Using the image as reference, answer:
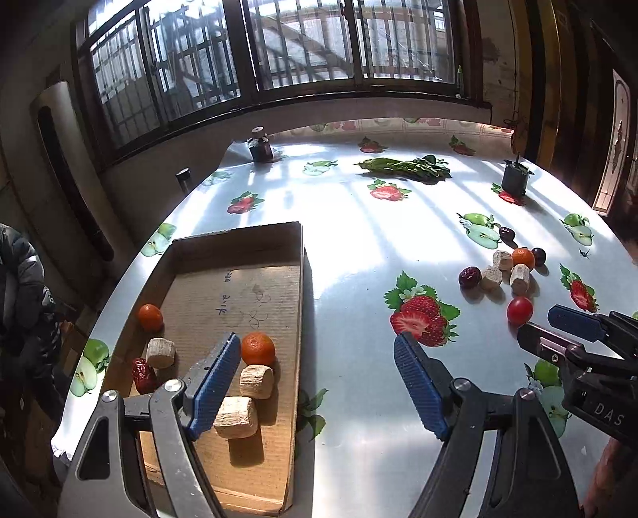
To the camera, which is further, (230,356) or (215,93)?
(215,93)

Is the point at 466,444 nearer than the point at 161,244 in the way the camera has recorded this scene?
Yes

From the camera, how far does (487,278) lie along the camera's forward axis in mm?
221

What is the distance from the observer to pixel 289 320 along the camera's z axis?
240mm

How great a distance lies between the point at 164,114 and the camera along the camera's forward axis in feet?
3.74

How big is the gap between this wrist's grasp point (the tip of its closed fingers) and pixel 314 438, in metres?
0.10

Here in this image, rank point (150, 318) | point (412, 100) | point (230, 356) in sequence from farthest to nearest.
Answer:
point (412, 100) > point (150, 318) > point (230, 356)

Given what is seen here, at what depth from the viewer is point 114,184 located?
51.23 inches

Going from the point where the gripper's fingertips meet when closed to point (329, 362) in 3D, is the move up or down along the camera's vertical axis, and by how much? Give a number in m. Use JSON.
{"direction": "down", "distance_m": 0.047}

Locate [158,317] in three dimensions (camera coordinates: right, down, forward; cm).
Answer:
(-18.7, 5.7, 24.0)

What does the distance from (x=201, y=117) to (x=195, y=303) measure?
1451 mm

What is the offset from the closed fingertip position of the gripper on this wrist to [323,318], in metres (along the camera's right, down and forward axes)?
(0.006, 0.015, 0.108)

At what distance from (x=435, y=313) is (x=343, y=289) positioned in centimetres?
10.1

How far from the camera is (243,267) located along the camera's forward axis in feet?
0.99

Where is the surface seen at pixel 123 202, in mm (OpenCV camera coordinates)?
(-1511, -514, 1410)

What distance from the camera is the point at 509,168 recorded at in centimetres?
34.8

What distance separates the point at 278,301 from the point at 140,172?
5.622 feet

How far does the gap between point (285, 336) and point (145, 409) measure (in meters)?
0.17

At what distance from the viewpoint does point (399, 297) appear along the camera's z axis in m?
0.24

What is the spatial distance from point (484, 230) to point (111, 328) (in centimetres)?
54.8

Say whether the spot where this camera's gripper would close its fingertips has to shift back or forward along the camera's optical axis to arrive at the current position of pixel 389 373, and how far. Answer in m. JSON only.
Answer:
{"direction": "forward", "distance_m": 0.057}

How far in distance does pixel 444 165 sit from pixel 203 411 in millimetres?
600

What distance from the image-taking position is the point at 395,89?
1006mm

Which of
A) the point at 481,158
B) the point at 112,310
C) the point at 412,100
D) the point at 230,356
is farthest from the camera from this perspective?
the point at 412,100

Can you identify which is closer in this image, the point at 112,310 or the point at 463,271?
the point at 463,271

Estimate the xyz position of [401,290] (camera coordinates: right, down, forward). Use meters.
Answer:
(0.088, 0.023, 0.249)

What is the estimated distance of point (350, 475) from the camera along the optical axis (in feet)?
0.43
